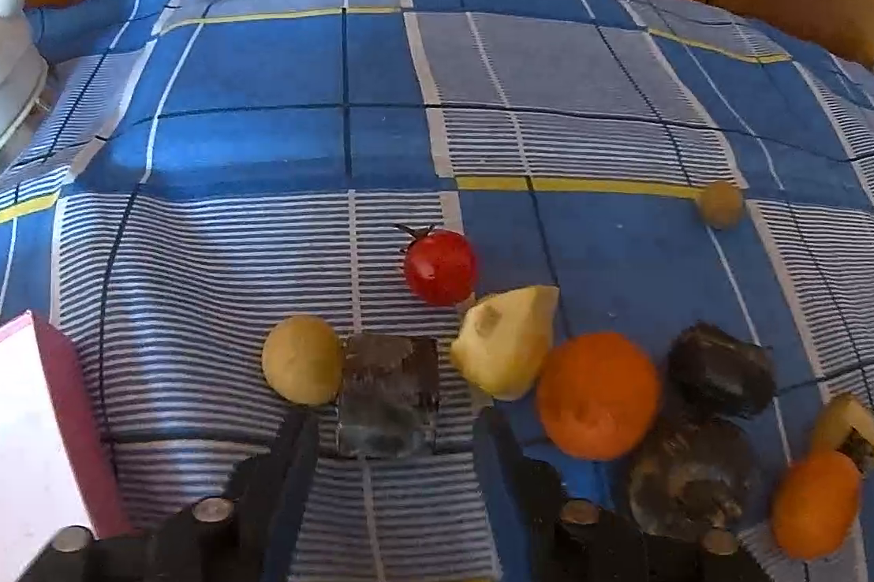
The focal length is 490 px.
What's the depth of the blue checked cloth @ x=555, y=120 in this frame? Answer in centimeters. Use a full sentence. Looking through the camera, the blue checked cloth @ x=555, y=120 is about 22.7 cm away.
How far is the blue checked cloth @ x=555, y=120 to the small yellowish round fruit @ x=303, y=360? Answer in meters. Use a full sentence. The 3D distance between the blue checked cloth @ x=555, y=120 and the small yellowish round fruit @ x=303, y=360 comes to 0.175 m.
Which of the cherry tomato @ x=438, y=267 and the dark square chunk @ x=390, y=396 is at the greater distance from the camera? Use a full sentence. Given the cherry tomato @ x=438, y=267 and the dark square chunk @ x=390, y=396, the farther one from the lens is the cherry tomato.
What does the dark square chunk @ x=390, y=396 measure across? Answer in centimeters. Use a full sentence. To grasp the dark square chunk @ x=390, y=396, the gripper must open about 2.7 cm.
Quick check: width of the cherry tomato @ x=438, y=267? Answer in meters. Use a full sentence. The cherry tomato @ x=438, y=267 has a width of 0.026 m.
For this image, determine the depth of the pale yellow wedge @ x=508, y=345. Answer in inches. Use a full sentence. The estimated depth of the pale yellow wedge @ x=508, y=345 from the camera is 5.0 in.
